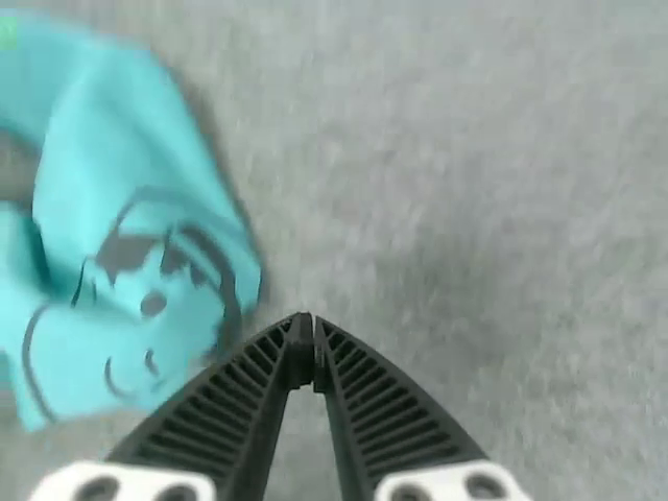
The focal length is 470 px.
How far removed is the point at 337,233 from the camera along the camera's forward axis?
0.894ft

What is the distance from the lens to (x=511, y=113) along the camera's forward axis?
30.9 cm

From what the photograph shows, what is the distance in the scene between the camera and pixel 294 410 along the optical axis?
24.4cm

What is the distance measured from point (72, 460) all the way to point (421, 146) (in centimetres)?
25.3

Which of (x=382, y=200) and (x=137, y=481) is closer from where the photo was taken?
(x=137, y=481)

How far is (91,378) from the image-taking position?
192mm

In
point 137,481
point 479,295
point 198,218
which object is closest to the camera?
point 137,481

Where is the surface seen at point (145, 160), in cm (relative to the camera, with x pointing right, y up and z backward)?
(-9.7, 4.5, -23.1)

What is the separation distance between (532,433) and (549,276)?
90 millimetres

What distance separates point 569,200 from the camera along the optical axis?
29.6 cm

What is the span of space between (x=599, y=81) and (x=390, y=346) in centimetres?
23.6

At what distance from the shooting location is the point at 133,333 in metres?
0.197

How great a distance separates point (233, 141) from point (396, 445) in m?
0.234

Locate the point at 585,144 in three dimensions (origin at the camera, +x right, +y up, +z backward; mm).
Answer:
(158, 70, -309)

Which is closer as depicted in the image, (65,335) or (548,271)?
(65,335)

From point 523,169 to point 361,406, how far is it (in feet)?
0.812

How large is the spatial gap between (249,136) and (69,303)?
136 mm

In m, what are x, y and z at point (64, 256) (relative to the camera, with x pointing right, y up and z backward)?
(-0.125, -0.002, -0.211)

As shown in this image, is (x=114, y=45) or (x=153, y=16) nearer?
(x=114, y=45)

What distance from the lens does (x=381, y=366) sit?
0.104 m

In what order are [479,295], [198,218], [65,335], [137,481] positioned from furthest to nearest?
[479,295] → [198,218] → [65,335] → [137,481]

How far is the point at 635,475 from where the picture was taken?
25.7cm

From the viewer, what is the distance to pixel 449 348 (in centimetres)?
26.2
